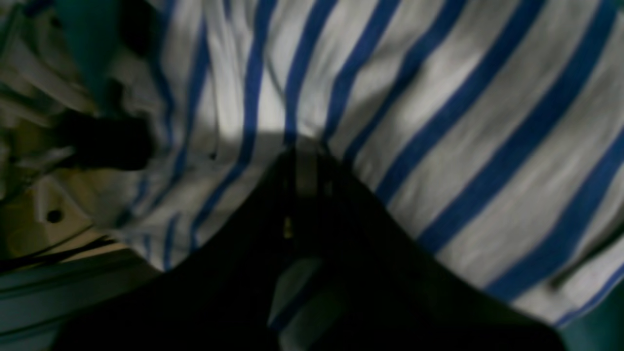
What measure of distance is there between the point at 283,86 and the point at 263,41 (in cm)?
2.2

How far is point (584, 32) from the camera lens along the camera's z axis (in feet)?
0.287

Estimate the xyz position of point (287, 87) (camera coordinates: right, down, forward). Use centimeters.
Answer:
(-1.0, -3.5, 10.7)

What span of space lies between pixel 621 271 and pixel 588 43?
76mm

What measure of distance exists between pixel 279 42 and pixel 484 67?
77 millimetres

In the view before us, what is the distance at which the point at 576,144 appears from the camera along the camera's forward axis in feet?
0.289

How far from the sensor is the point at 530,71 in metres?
0.092

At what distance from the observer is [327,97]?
103mm

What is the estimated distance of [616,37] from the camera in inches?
3.34

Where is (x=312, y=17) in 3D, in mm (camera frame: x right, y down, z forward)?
(0, -63, 106)

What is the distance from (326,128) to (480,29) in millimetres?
64

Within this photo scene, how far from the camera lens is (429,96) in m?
0.093

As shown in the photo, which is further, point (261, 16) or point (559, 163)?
point (261, 16)

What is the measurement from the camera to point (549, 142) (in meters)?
0.088

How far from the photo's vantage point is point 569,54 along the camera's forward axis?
0.294 ft

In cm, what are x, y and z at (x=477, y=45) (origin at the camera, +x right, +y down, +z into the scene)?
(5.9, -4.6, 9.4)

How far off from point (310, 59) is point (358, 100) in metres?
0.026

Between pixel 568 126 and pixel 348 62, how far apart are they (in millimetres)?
79

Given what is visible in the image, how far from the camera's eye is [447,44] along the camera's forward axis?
95 mm

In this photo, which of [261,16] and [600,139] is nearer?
[600,139]
